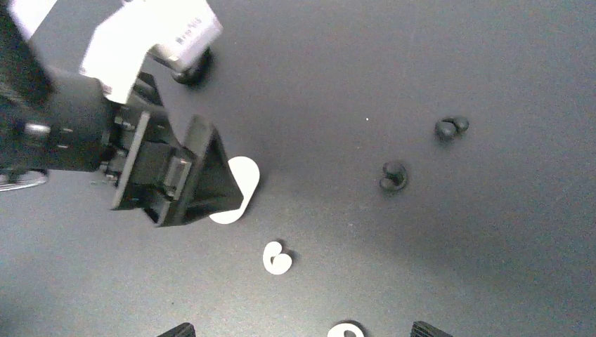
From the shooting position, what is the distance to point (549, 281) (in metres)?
0.213

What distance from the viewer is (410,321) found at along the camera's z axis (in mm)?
227

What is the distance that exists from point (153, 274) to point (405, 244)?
0.240 metres

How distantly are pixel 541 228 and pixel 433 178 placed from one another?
83mm

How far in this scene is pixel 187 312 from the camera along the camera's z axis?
0.277 meters

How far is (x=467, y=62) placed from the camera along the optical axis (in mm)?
290

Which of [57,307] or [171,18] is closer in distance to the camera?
[171,18]

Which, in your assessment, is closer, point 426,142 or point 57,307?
point 426,142

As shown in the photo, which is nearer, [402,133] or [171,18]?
[171,18]

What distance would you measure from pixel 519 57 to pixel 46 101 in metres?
0.358

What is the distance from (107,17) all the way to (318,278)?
535mm

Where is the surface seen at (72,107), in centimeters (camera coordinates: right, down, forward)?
(-11.0, -3.1, 14.9)

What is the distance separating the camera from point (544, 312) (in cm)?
20.8

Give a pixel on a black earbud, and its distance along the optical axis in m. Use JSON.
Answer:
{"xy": [393, 175], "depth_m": 0.260}

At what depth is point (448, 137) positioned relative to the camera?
0.262 metres

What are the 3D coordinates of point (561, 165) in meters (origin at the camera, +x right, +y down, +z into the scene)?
(0.210, -0.003, 0.237)

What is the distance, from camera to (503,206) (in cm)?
23.8

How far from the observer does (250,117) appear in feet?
1.104
